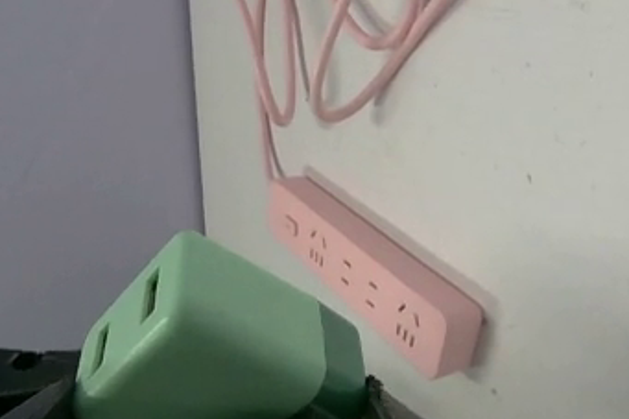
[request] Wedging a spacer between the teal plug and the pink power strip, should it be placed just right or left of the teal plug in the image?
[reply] right
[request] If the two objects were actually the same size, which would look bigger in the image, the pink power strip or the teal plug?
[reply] the teal plug
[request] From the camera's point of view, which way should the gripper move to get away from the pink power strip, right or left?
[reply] left
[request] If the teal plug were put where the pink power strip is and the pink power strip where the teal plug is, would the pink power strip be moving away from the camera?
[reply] no
